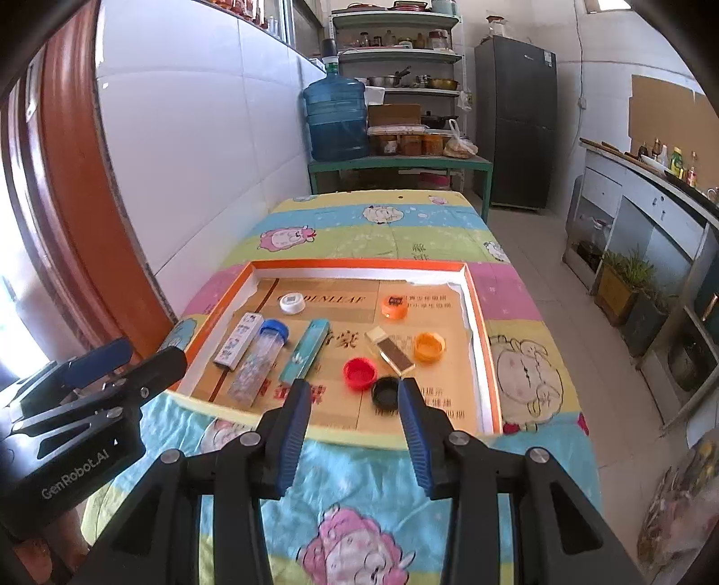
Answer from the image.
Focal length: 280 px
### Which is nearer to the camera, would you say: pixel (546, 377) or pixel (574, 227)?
Pixel (546, 377)

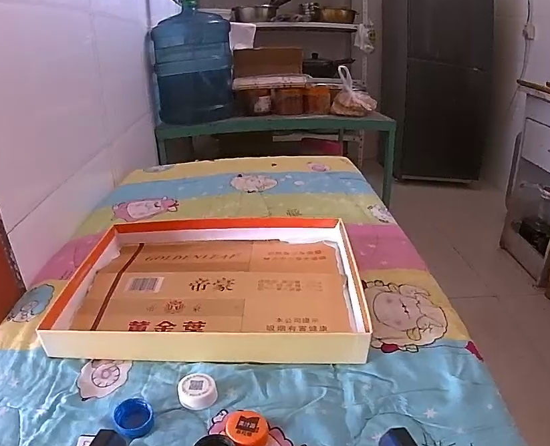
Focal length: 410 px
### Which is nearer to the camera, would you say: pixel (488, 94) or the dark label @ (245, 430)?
The dark label @ (245, 430)

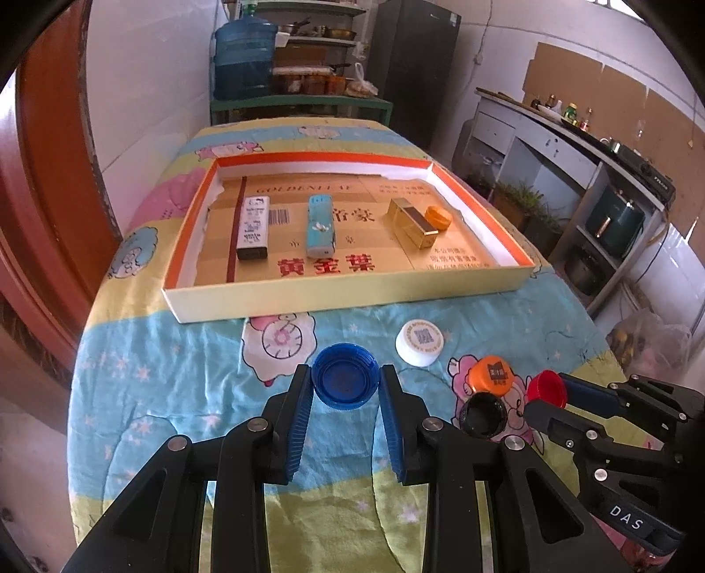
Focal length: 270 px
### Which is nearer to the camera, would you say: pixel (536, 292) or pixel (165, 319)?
Pixel (165, 319)

